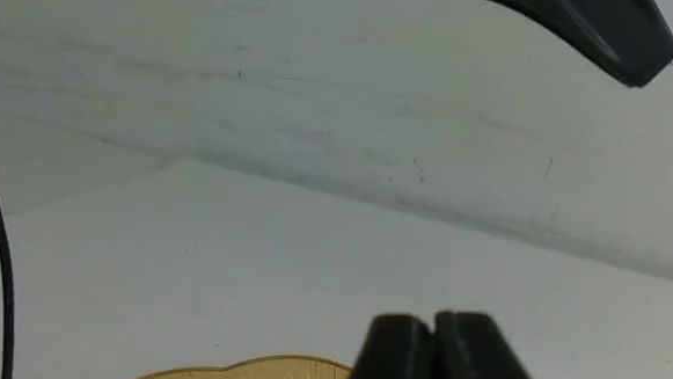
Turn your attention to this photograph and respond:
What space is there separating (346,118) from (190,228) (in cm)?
18.8

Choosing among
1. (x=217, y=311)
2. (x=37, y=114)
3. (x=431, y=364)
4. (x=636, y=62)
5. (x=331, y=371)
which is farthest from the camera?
(x=37, y=114)

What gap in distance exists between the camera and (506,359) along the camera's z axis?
10.1 centimetres

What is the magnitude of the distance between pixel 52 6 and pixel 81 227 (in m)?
0.371

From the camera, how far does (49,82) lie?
133.9cm

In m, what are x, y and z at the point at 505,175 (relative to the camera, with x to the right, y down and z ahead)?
(0.155, -0.013, 0.956)

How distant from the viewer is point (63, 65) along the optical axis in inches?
51.56

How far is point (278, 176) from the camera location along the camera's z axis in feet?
3.749

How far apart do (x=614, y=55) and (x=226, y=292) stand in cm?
54.7

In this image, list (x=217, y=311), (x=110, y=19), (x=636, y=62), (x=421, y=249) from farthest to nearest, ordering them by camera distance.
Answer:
(x=110, y=19)
(x=421, y=249)
(x=217, y=311)
(x=636, y=62)

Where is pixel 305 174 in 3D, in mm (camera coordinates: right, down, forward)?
(-33, -16, 1116)

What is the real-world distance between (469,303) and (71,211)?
44.3 centimetres

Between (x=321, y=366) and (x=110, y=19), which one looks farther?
(x=110, y=19)

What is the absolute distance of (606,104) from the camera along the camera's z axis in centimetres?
86.5

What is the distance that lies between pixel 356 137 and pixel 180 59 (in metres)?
0.242

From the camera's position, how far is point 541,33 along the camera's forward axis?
883 millimetres

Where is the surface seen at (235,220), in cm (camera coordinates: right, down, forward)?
(-9.8, 3.0, 103.8)

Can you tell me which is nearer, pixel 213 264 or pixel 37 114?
pixel 213 264

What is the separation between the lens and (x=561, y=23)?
383 millimetres

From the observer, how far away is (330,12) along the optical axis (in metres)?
1.020

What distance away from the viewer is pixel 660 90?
83.0cm

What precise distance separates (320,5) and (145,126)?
0.323 meters

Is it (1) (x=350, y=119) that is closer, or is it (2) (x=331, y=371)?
(2) (x=331, y=371)
